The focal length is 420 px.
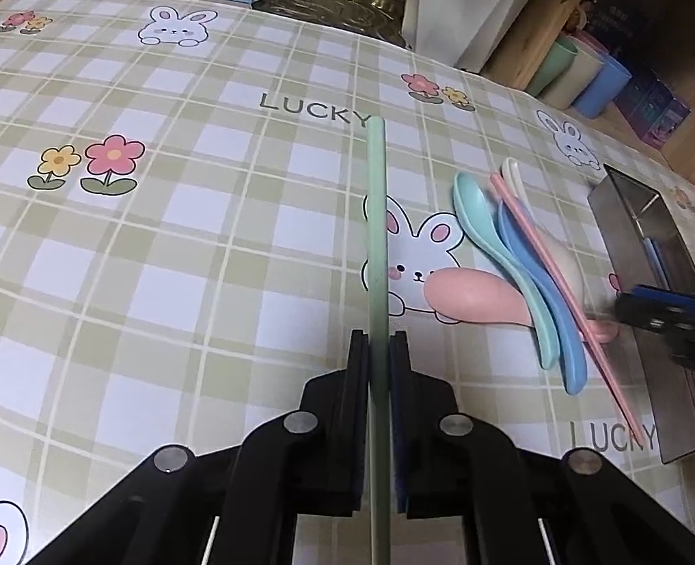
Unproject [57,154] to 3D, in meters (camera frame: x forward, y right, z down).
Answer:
(0.219, -0.193, -0.077)

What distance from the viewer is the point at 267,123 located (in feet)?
0.948

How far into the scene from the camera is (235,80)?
0.308 m

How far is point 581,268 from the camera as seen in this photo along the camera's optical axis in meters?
0.304

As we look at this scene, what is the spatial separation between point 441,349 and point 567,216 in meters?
0.205

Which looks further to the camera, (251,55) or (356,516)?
(251,55)

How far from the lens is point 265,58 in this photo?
338 millimetres

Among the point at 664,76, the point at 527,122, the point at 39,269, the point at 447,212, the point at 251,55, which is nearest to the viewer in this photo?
the point at 39,269

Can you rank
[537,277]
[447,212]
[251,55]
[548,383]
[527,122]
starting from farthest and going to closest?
[527,122] > [251,55] > [447,212] > [537,277] > [548,383]

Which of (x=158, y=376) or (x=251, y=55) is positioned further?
(x=251, y=55)

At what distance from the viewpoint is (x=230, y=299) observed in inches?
8.21

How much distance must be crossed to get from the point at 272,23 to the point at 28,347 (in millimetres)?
385

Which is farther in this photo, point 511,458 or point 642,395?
point 642,395

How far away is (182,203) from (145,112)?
9.5 centimetres

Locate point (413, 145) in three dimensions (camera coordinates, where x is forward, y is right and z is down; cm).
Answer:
(32.3, 5.2, -10.9)

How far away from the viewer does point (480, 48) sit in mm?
445

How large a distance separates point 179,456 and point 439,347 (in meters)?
0.176

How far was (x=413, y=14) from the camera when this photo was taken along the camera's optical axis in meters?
0.441

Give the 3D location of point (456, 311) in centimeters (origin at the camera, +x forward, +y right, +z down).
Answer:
(23.5, 6.2, 1.7)

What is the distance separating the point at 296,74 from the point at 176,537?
0.358 m

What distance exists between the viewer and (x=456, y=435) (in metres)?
0.080

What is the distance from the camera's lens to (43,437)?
0.465 feet

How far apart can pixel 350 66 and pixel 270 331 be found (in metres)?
0.288
